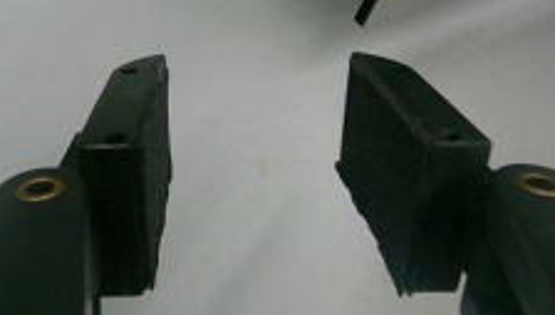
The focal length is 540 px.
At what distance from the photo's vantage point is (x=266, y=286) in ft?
0.554

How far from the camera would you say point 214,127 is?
0.622 feet

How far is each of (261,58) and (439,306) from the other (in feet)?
0.358

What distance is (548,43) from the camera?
27.7 cm

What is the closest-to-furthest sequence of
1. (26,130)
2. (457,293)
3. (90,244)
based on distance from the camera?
1. (90,244)
2. (26,130)
3. (457,293)

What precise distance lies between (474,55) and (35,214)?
22.7 centimetres

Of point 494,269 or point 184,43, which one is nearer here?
point 494,269

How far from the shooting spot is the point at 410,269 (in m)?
0.089

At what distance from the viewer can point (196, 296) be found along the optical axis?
0.524 feet

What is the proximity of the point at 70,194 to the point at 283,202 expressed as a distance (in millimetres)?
115

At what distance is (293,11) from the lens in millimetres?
230

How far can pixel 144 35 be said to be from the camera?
0.198 metres

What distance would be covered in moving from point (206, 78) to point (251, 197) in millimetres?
49

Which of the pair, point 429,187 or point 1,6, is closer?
point 429,187

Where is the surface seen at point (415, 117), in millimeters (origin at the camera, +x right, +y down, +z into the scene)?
(21, -6, 85)

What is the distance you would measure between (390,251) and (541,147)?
17.3 cm

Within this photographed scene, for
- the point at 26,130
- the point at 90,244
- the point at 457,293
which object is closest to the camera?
the point at 90,244

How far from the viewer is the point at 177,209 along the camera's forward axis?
0.170 metres

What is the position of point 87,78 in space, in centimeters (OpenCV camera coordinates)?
(-6.7, -2.8, 18.2)

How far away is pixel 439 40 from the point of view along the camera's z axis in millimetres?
252

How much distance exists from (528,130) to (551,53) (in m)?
0.057

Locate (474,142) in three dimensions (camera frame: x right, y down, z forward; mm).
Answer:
(28, -2, 80)
